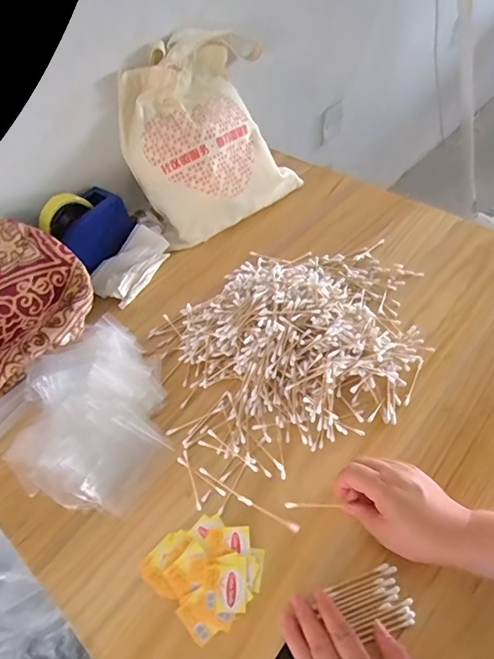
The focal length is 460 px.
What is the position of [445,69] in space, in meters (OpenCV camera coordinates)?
(0.509, -0.668, 1.174)

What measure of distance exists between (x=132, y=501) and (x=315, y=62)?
136.7cm

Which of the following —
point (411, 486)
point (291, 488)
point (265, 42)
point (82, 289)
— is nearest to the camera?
point (411, 486)

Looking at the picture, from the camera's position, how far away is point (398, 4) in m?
1.12

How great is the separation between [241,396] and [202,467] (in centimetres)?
9.8

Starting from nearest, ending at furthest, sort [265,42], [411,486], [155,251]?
1. [411,486]
2. [155,251]
3. [265,42]

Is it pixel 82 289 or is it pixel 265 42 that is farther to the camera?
pixel 265 42

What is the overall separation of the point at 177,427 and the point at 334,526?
0.704 feet

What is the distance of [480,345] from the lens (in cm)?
59.5

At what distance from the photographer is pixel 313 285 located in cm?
60.8

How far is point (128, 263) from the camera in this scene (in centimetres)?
72.8

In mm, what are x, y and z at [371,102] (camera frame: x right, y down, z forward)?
(385, -702, 1415)

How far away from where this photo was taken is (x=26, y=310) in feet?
2.09

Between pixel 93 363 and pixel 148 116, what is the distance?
412 millimetres

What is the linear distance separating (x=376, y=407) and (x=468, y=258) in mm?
308

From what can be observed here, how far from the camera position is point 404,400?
555 mm

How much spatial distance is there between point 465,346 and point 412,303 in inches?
3.64

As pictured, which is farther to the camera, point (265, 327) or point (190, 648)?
point (265, 327)

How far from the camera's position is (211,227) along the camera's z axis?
0.79 m

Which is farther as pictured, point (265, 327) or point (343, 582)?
point (265, 327)

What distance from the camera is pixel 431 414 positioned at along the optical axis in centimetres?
54.4

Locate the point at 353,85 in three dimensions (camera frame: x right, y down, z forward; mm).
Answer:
(326, -745, 1394)

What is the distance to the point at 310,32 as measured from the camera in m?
1.30
